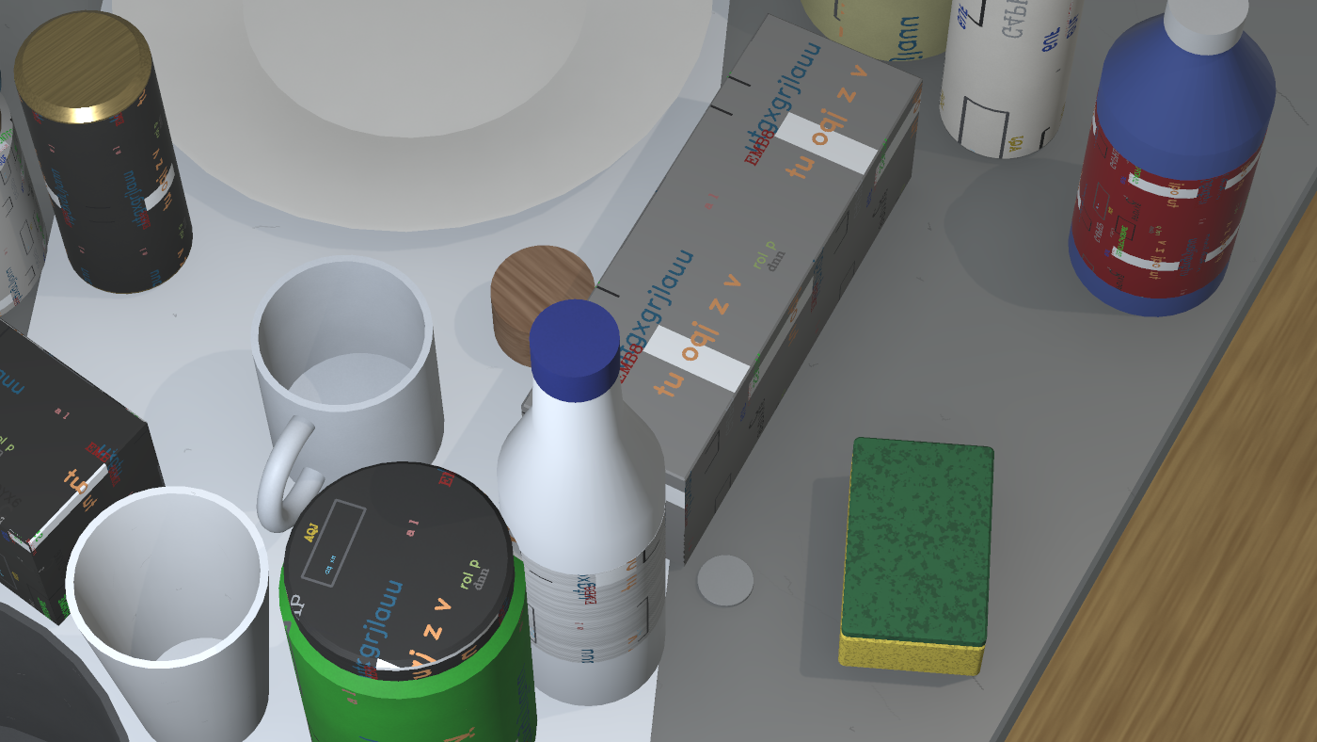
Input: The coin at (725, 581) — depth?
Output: around 1.28m
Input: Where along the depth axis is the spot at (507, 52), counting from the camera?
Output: around 1.41m
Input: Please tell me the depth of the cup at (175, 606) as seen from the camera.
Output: around 1.25m
